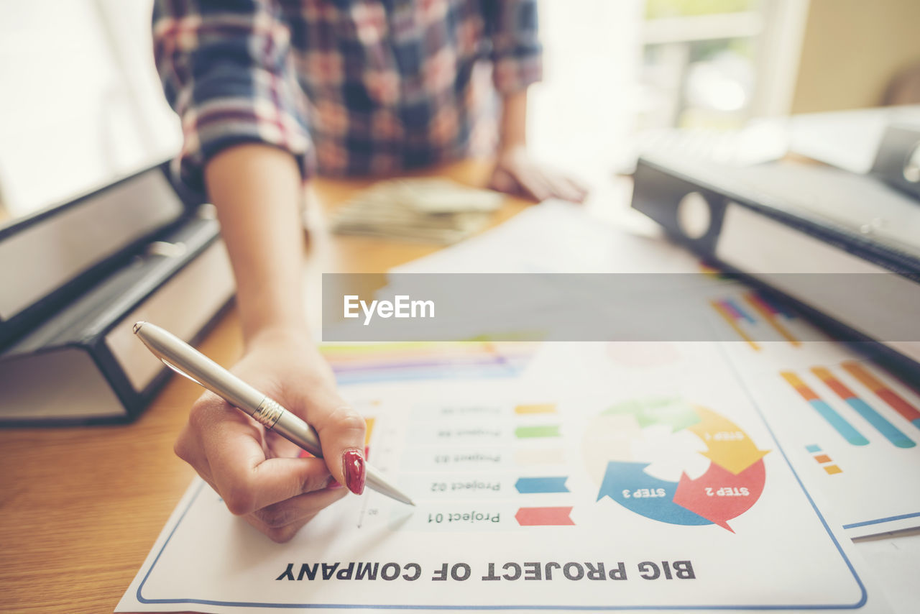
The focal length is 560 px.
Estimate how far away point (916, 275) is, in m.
0.251
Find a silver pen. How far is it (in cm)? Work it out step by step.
Location: (245, 397)
Endpoints: (134, 325), (413, 505)
Apparent size = √((413 − 134)² + (505 − 325)²) = 332 px
True size ≈ 13.0 cm
Distance = focal length × true size / apparent size = 560 × 13.0 / 332 = 21.9 cm
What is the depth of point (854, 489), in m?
0.225
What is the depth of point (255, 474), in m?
0.208
